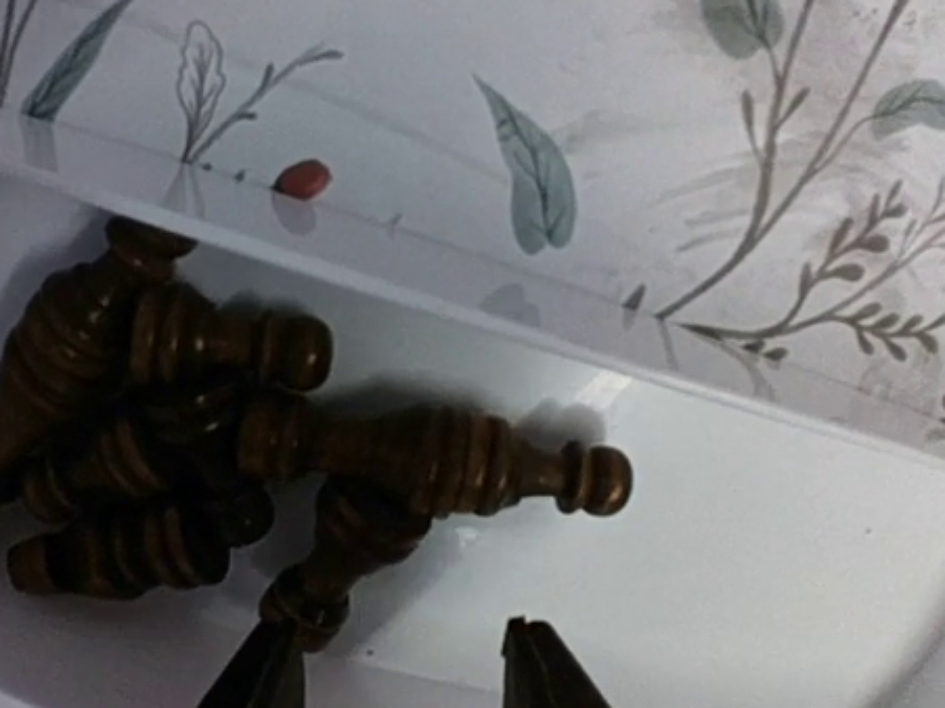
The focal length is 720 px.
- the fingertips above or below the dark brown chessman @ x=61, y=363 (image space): Below.
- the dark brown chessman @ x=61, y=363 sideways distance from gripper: Left by 0.047 m.
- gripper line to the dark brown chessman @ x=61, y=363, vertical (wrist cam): Up by 0.039 m.
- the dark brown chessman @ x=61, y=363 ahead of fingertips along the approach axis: 0.014 m.
